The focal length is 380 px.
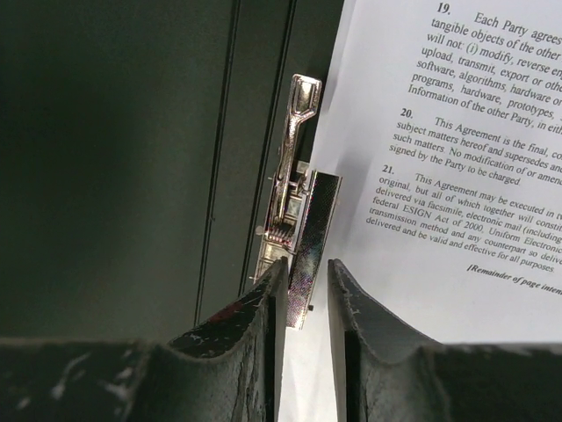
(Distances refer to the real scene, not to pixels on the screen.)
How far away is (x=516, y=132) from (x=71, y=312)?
0.232 m

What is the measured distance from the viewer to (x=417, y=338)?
75 millimetres

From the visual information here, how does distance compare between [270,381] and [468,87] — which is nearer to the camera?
[270,381]

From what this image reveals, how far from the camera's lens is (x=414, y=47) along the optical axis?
0.129 meters

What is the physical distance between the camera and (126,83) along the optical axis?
161 mm

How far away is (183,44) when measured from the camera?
150 millimetres

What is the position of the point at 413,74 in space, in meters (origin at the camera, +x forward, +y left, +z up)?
(0.132, -0.048, 0.049)

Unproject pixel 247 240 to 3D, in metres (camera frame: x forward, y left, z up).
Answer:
(0.173, 0.015, -0.013)

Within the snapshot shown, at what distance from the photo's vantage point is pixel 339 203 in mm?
156

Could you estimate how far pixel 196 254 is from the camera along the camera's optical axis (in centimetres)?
18.2

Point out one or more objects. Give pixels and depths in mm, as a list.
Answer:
- spine clip (291, 176): 155 mm

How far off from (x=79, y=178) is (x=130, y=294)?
0.062 m

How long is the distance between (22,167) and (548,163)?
227 mm

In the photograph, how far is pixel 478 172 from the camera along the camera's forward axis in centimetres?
13.8

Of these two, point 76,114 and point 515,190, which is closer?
point 515,190

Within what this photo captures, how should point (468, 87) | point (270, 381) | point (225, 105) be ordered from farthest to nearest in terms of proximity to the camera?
1. point (225, 105)
2. point (468, 87)
3. point (270, 381)

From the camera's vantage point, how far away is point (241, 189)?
165 mm

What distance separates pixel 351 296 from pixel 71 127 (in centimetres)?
14.5
